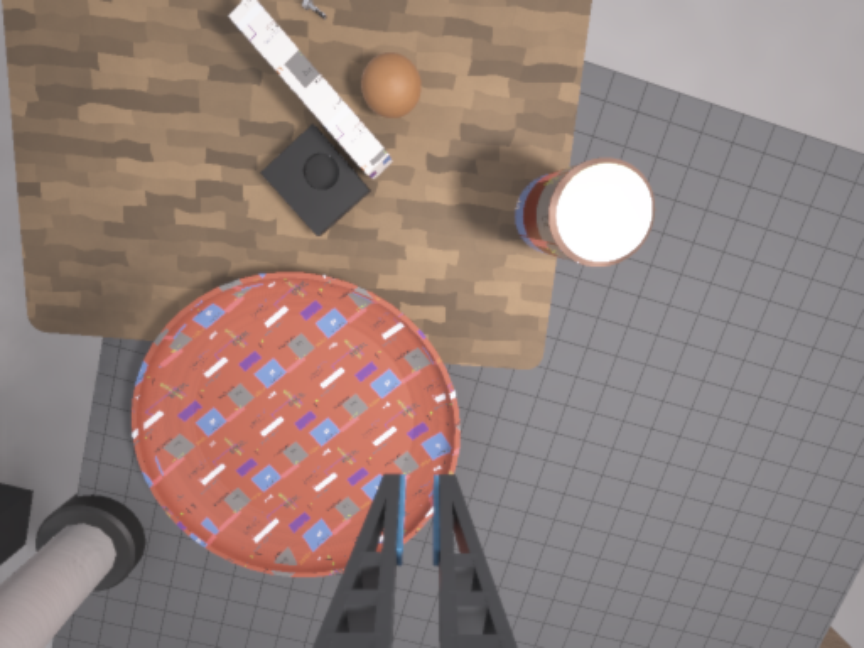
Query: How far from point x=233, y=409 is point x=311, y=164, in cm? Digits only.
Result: 22.6
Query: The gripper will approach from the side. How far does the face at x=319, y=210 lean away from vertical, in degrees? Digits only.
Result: 90
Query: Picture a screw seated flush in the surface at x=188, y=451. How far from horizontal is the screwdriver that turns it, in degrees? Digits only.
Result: 69
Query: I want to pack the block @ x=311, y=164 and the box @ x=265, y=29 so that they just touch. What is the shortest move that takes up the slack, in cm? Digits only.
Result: 0.6
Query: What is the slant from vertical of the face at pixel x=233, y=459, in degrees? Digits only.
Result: 90
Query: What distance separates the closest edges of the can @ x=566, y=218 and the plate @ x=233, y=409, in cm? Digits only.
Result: 11.3
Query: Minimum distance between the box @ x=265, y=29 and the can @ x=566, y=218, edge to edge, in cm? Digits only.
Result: 10.8
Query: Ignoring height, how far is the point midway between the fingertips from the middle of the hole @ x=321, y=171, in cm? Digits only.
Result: 13.3
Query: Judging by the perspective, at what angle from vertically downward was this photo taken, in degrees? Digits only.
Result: 12
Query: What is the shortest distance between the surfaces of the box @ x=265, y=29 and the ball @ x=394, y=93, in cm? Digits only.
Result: 1.3
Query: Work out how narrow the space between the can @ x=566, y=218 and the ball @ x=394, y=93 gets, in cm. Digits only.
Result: 10.8
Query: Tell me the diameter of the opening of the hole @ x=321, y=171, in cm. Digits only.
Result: 2.8
